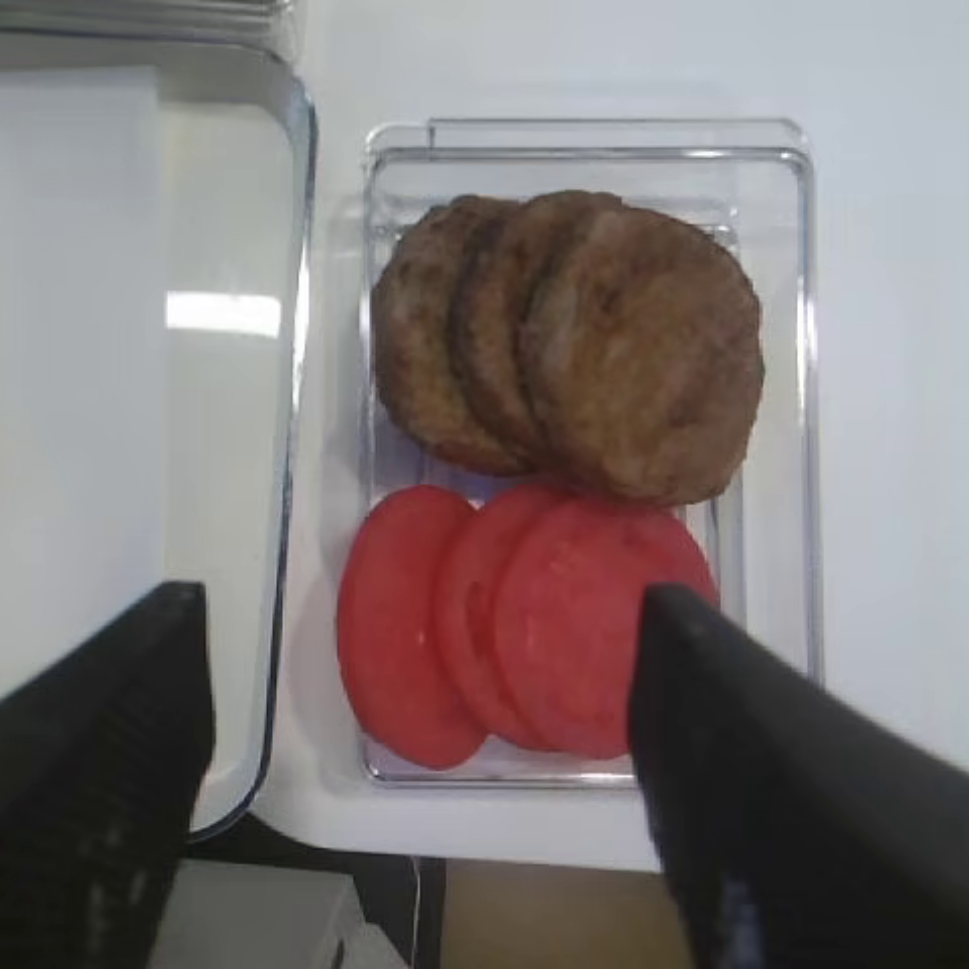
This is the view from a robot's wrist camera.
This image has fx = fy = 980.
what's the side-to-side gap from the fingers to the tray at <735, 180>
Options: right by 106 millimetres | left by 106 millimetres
right by 106 millimetres
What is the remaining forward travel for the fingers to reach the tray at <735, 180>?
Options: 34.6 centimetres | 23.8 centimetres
23.8 centimetres
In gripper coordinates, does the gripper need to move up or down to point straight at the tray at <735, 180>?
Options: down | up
up
